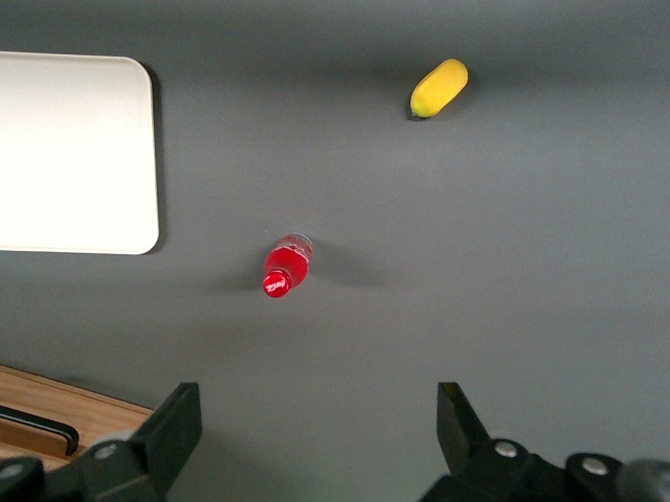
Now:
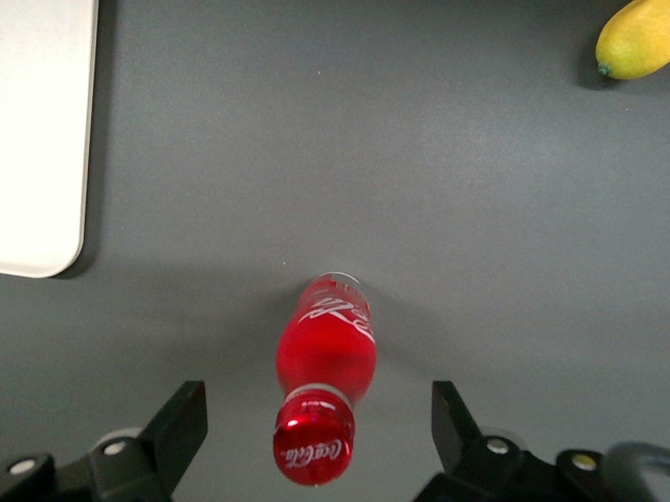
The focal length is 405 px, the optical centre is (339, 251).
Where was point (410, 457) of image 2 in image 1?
[346, 329]
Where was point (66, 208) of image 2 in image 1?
[148, 216]
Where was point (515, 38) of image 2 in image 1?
[369, 100]
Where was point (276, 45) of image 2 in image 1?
[245, 119]
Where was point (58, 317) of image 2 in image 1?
[149, 274]
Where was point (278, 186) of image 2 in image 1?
[256, 192]
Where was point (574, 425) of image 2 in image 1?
[432, 302]
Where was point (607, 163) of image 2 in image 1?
[428, 159]
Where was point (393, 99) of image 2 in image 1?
[309, 140]
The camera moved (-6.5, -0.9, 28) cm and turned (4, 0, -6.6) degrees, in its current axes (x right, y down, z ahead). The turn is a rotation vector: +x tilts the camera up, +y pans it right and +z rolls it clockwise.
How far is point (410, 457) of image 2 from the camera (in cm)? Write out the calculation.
Same point in image 1: (346, 329)
Lens distortion: small
Without the rotation = (346, 329) rotated by (-4, 0, 6.6) degrees = (335, 359)
Disparity in y = 359 − 457 = -98 px
Pixels from centre = 359 − 251 = 108 px
Depth = (focal length × move down − pixels from centre × move ahead) / disparity = (405 × (-0.9) − 108 × 28) / (-98) = (-364.5 − 3024) / (-98) = -3388.5 / (-98) = 34.6 cm
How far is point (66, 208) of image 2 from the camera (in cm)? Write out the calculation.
Same point in image 1: (148, 216)
Lens distortion: small
Without the rotation = (148, 216) rotated by (-4, 0, 6.6) degrees = (153, 223)
Disparity in x = 153 − 66 = 87 px
Pixels from centre = 153 − 339 = -186 px
Depth = (focal length × move right − pixels from centre × move ahead) / disparity = (405 × (-6.5) − (-186) × 28) / 87 = (-2632.5 − (-5208)) / 87 = 2575.5 / 87 = 29.6 cm
